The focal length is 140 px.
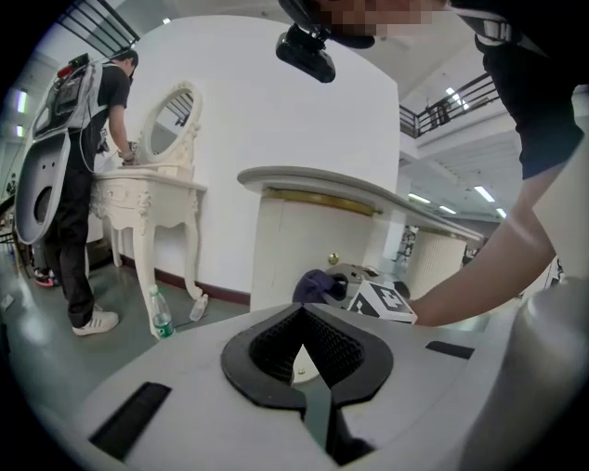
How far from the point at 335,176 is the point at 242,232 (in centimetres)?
72.3

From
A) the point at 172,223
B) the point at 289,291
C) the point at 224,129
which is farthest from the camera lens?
the point at 224,129

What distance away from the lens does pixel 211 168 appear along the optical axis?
0.740 meters

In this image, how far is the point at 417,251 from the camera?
22.11 inches

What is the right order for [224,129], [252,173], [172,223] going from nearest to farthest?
[252,173] → [172,223] → [224,129]

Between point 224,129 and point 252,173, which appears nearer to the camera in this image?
point 252,173

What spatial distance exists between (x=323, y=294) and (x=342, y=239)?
0.131 m

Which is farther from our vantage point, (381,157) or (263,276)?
(381,157)

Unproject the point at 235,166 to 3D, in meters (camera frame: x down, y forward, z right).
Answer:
(-0.406, 0.750, -0.350)

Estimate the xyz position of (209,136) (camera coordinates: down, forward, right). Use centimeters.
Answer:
(-62.0, 69.4, -53.4)

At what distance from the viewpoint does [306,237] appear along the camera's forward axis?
31.5 centimetres

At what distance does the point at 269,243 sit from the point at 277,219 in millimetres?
66

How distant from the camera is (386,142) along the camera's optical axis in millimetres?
760

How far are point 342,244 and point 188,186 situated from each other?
768 mm

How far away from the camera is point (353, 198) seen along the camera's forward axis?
270 mm

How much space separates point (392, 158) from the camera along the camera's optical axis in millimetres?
786

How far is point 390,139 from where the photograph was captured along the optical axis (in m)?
0.756

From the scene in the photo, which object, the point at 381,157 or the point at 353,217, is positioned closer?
the point at 353,217

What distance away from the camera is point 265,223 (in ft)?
1.172

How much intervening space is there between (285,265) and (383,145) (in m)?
1.023

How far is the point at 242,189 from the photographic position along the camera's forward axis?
2.558 ft

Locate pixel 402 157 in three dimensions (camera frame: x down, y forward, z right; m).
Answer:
(-1.797, 2.486, 2.473)

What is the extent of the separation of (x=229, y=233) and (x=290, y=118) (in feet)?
2.616
